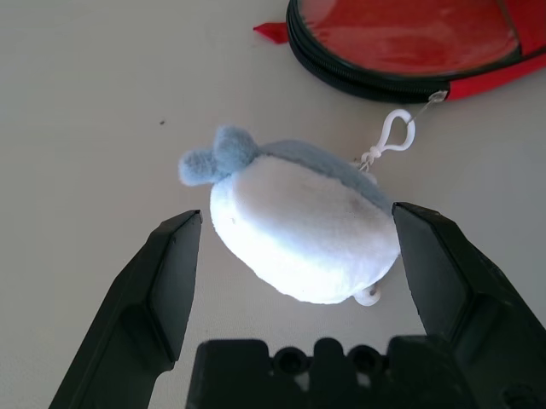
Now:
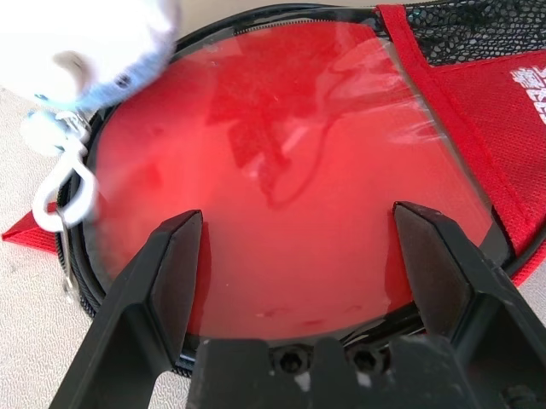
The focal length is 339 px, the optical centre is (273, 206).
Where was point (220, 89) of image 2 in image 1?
out of view
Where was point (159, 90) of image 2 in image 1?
out of view
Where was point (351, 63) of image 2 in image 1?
out of view
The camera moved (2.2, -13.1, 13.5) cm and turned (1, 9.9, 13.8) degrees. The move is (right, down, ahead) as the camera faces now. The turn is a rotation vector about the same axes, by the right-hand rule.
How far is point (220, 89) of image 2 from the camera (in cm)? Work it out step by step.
In image 1: out of view, so can't triangulate
Estimated depth ≈ 16.8 cm
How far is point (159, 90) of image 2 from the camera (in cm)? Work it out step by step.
In image 1: out of view, so can't triangulate
Estimated depth ≈ 17.3 cm
